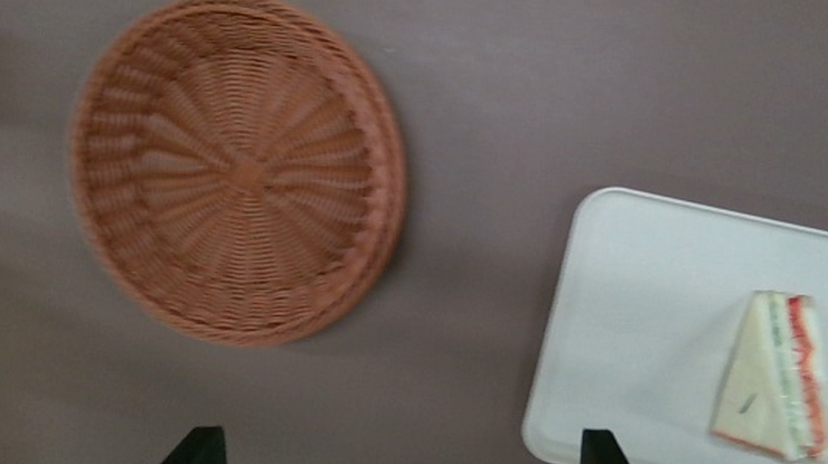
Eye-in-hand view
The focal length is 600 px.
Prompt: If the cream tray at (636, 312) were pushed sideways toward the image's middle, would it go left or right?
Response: left

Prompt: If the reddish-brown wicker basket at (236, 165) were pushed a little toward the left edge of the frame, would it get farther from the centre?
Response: yes

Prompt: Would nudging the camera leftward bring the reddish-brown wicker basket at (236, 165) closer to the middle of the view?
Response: yes

